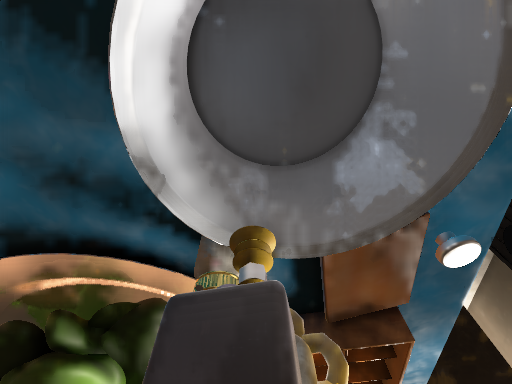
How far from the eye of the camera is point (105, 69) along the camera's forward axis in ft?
0.668

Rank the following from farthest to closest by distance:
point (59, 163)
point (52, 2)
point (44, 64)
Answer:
point (59, 163) → point (44, 64) → point (52, 2)

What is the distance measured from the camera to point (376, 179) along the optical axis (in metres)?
0.177

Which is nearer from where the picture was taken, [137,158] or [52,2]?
[137,158]

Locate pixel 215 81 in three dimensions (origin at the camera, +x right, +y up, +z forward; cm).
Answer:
(-3.4, 9.2, 20.7)

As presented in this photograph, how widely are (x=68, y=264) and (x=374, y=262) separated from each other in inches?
14.90

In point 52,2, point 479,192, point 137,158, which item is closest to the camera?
point 137,158

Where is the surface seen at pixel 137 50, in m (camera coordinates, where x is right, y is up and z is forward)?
(-0.048, 0.058, 0.101)

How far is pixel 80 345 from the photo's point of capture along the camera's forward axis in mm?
311

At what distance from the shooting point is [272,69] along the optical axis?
20.3cm

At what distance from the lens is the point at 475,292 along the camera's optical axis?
5.414 feet

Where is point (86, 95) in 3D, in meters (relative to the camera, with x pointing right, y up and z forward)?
(-0.146, 0.083, 0.214)

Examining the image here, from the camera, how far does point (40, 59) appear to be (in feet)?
0.652

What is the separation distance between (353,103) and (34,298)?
493mm

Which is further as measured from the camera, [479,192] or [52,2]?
[479,192]

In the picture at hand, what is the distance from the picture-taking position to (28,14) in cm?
18.2

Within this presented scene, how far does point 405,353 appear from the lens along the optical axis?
37.7 centimetres

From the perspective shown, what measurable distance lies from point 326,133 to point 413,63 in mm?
86

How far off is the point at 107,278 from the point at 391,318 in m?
0.410

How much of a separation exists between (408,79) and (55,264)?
0.407m

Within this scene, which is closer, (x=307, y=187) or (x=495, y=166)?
(x=307, y=187)

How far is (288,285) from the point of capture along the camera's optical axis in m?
0.368

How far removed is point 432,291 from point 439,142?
348 millimetres
